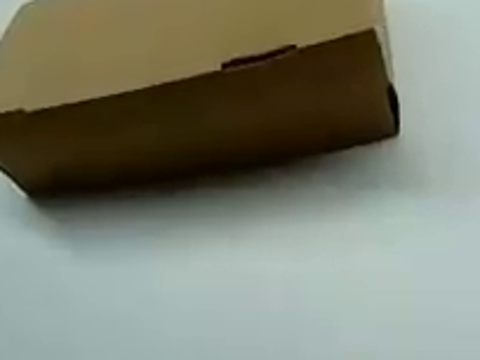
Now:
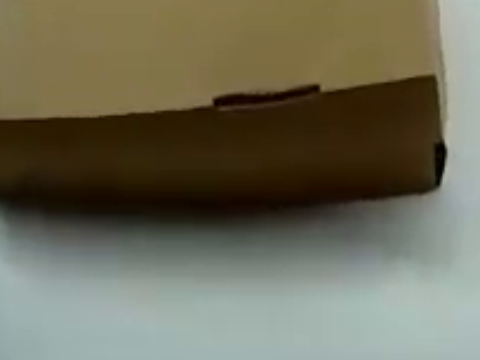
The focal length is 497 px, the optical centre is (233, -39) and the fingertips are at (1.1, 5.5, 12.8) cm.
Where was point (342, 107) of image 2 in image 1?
[314, 63]
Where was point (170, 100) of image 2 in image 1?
[184, 72]
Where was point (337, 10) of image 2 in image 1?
[307, 1]
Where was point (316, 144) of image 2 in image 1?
[296, 99]
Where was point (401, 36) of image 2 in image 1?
[355, 13]
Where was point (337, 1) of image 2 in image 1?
out of view
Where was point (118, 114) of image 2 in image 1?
[142, 88]
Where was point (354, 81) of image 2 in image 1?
[320, 38]
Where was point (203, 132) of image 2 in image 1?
[216, 96]
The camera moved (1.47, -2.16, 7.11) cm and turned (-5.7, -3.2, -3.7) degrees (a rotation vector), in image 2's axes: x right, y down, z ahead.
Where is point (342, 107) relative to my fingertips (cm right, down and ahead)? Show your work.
Match in image 1: (314, 63)
Lens distortion: small
With the camera's turn undone = (314, 63) rotated by (5.7, 3.2, 3.7) degrees = (336, 19)
Disparity in y = 19 - 107 = -88 px
Pixels from centre = 19 - (-39) = 58 px
Depth = (focal length × move down - pixels from centre × move ahead) / disparity = (497 × (-2.16) - 58 × 7.11) / (-88) = (-1073.52 - 412.38) / (-88) = -1485.9 / (-88) = 16.9 cm
Right of the camera ≈ 3.9 cm
Down from the camera ≈ 5.2 cm
Offset = (right, down, depth) - fingertips = (3.9, 5.2, 16.9) - (1.1, 5.5, 12.8) = (2.8, -0.3, 4.1) cm
If I closed now, would that point be between the fingertips? no
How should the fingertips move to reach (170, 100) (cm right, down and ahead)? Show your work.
Match in image 1: (184, 72)
Lens distortion: small
With the camera's turn undone = (184, 72) rotated by (5.7, 3.2, 3.7) degrees = (207, 18)
Disparity in y = 18 - 100 = -82 px
Pixels from centre = 18 - (-39) = 57 px
Depth = (focal length × move down - pixels from centre × move ahead) / disparity = (497 × (-2.16) - 57 × 7.11) / (-82) = (-1073.52 - 405.27) / (-82) = -1478.79 / (-82) = 18.0 cm
Right of the camera ≈ -2.3 cm
Down from the camera ≈ 5.2 cm
Offset = (right, down, depth) - fingertips = (-2.3, 5.2, 18.0) - (1.1, 5.5, 12.8) = (-3.4, -0.3, 5.2) cm
If I closed now, would that point be between the fingertips? no
